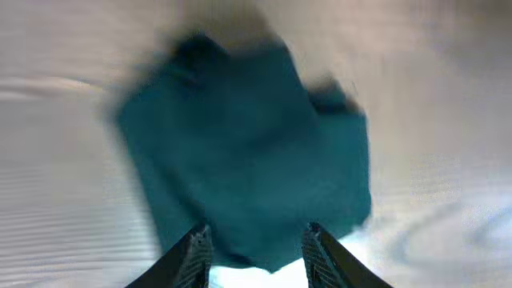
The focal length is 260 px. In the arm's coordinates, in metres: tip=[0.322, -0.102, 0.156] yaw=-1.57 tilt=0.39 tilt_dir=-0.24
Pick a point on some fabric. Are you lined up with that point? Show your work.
Fabric: pixel (248, 145)
Where the gripper would land: (241, 167)
Error right in the image ≈ 0.006 m
Error up in the image ≈ 0.021 m
Image right, in the arm's axes = (cos(yaw), sin(yaw)) = (cos(-1.57), sin(-1.57)) = (0.001, -1.000)
Image up, in the arm's axes = (-sin(yaw), cos(yaw)) = (1.000, 0.001)
Move = error right × image right + error up × image up = 0.006 × (0.001, -1.000) + 0.021 × (1.000, 0.001) = (0.021, -0.006) m
Target = tip + move = (0.322, -0.102) + (0.021, -0.006) = (0.343, -0.108) m
Distance to move = √(0.021² + (-0.006)²) = 0.022 m
Lined up (within 0.02 m)? 0.022 ≥ 0.02, so no
